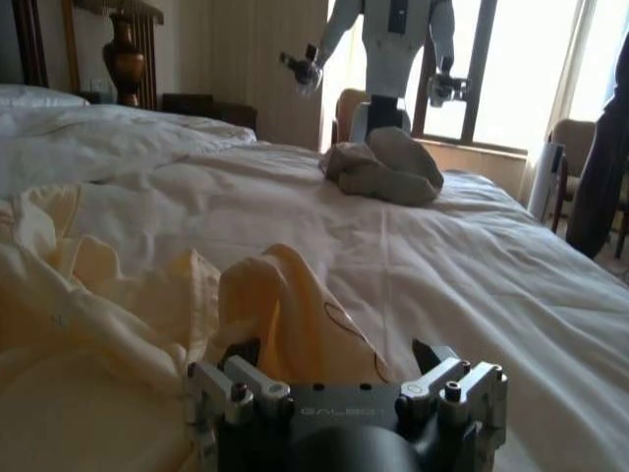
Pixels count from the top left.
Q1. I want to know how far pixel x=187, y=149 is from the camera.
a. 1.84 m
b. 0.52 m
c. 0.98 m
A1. c.

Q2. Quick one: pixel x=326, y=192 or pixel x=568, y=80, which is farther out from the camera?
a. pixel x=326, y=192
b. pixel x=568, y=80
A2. b.

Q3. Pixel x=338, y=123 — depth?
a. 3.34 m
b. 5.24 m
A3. a.

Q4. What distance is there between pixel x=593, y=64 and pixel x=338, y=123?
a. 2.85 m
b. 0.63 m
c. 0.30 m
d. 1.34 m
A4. a.

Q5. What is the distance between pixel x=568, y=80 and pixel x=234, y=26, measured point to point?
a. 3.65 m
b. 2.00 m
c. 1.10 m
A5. a.

